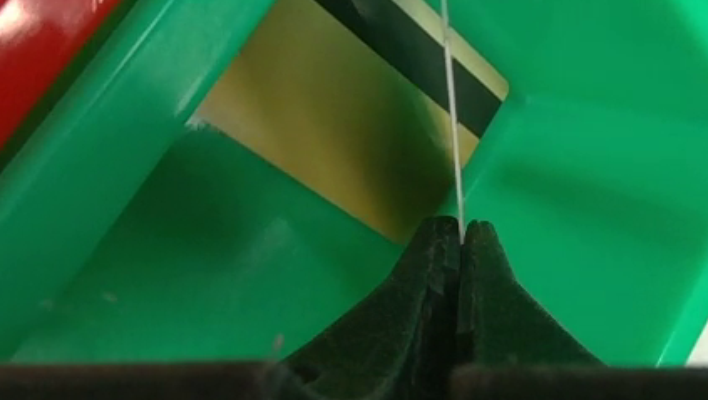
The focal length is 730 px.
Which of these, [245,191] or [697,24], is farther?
[245,191]

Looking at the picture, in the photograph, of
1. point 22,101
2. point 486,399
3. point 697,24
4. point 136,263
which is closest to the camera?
point 486,399

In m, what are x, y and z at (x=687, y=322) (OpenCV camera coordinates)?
(0.065, 0.024, 0.136)

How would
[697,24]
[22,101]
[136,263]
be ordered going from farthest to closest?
[136,263] > [697,24] > [22,101]

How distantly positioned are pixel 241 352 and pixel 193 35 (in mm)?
112

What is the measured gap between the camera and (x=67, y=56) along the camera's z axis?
0.077 m

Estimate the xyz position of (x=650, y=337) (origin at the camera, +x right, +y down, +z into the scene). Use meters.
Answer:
(0.058, 0.027, 0.137)

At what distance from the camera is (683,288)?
0.137 metres

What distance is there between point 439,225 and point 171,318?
0.217 ft

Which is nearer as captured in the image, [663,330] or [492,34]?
[663,330]

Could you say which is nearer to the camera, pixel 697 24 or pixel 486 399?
pixel 486 399

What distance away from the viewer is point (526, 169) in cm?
18.3

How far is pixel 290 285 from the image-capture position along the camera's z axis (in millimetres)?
180

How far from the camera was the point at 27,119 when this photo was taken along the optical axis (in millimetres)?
78

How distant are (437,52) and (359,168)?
3.6cm

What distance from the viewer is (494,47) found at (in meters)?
0.179

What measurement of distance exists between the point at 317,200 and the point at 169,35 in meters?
0.101

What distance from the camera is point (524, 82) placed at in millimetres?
188

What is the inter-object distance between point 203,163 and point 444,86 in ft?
0.209

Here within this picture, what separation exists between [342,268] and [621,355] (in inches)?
2.86

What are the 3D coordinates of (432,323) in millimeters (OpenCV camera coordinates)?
(10, 16, 93)

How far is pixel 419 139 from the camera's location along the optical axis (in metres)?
0.187

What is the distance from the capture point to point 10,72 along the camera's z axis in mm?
75
